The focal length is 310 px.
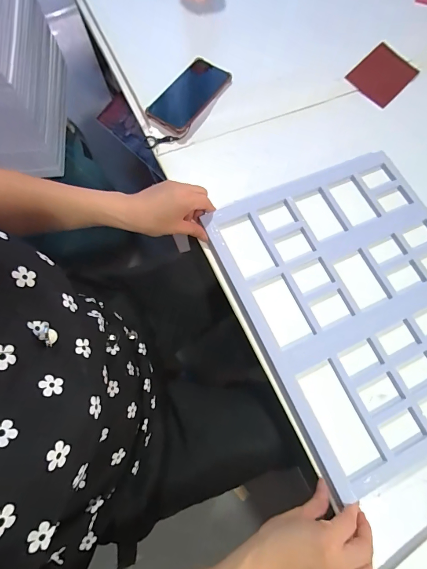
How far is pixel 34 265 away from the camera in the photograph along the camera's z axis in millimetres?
262

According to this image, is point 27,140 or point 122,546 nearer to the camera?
point 122,546

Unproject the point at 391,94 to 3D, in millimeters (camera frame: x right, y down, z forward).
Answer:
(392, -409, 655)

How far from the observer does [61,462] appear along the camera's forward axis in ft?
0.686

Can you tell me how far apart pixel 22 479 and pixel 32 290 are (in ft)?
0.424

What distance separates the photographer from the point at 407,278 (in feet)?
1.476

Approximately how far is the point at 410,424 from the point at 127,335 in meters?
0.381

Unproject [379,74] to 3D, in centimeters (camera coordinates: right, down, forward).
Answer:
(35.9, -44.4, 64.5)

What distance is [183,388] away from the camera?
53.0 centimetres

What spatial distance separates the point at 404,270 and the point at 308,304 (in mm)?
170

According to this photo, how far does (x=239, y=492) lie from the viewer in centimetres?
98.5

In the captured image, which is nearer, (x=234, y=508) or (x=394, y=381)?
(x=394, y=381)

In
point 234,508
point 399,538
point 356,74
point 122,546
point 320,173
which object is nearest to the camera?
point 399,538

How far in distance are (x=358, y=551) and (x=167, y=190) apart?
48.1 centimetres

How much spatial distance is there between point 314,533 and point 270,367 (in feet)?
0.596

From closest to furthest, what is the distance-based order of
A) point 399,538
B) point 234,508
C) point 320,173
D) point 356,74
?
point 399,538 → point 320,173 → point 356,74 → point 234,508

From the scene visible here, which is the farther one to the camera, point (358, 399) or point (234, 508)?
point (234, 508)

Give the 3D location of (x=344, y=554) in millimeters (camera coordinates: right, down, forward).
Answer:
(136, 277, 296)

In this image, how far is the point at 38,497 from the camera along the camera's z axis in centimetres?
19.5

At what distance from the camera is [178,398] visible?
1.686 feet

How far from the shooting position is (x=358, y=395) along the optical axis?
38.8cm

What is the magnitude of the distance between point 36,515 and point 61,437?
0.043 metres

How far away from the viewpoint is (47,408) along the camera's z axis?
0.218 meters
